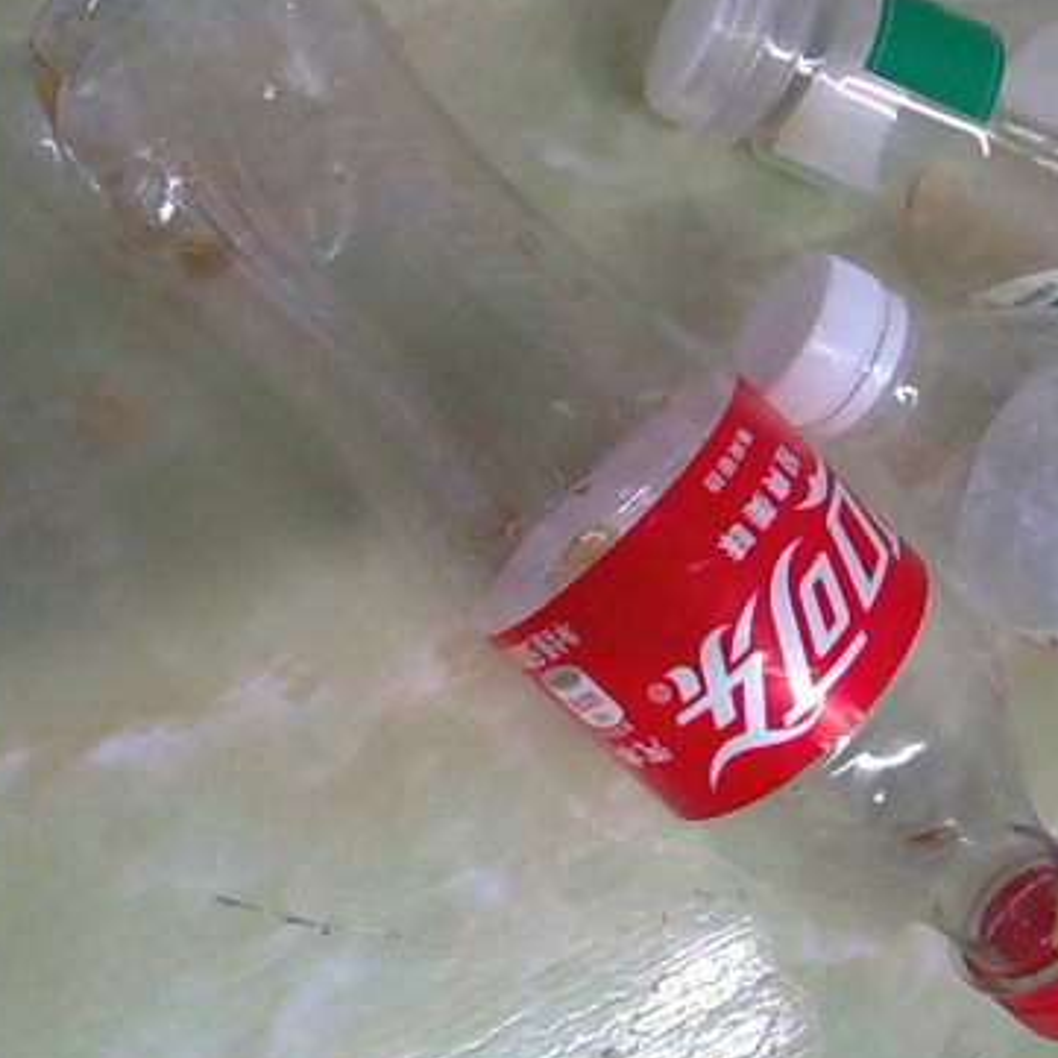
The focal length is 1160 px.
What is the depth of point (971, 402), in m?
0.214
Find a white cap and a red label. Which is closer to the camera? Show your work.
White cap: pixel (822, 341), depth ≈ 20.2 cm
Red label: pixel (731, 640), depth ≈ 16.8 cm
Compare the depths: 16.8 < 20.2
Answer: red label
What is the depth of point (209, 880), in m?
0.195
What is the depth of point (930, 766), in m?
0.180
